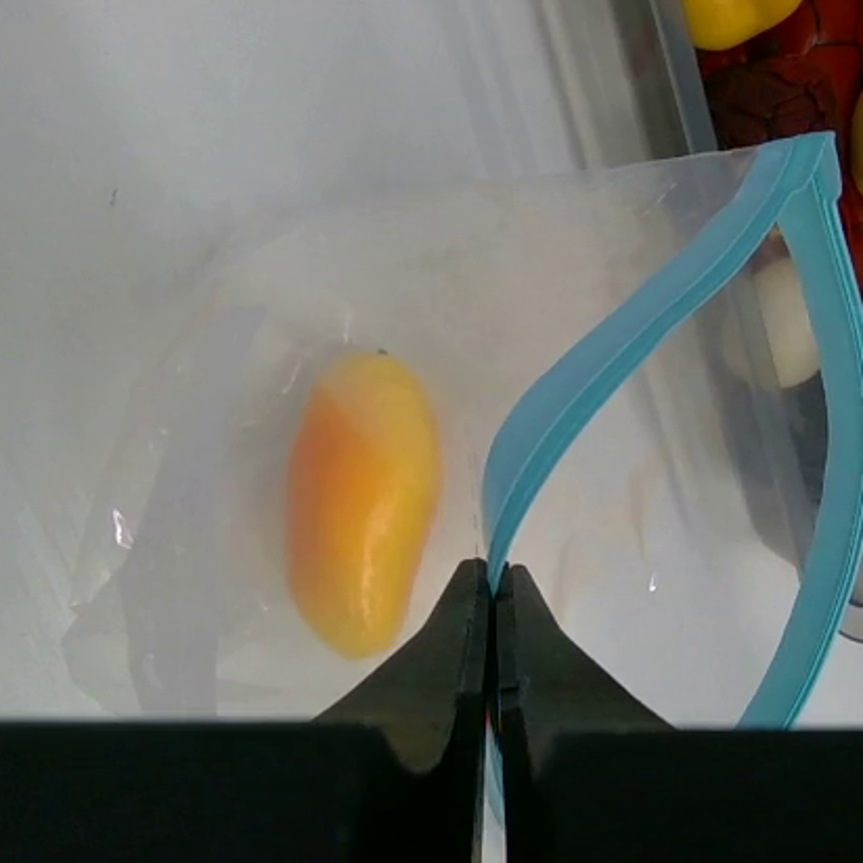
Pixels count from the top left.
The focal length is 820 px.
Prompt: So how long's the smooth orange-yellow fruit located at (365, 463)? In millimetres, please. No need to be exact.
Response: 112 mm

Prompt: How wide is the smooth orange-yellow fruit located at (365, 463) where the fingers would close on it? In millimetres, please. No need to be exact.
Response: 58 mm

Prompt: Guess how far the yellow pepper located at (732, 7) is from the lens. In millimetres, please. No need to be exact.
Response: 306 mm

Prompt: What's the distance to the smooth orange-yellow fruit located at (365, 463) from the camera position? In millimetres, please. No need to be exact.
Response: 304 mm

Prompt: Give an estimate of the distance between the smooth orange-yellow fruit located at (365, 463) and the yellow pepper located at (732, 7). In millimetres, please. No need to be exact.
Response: 221 mm

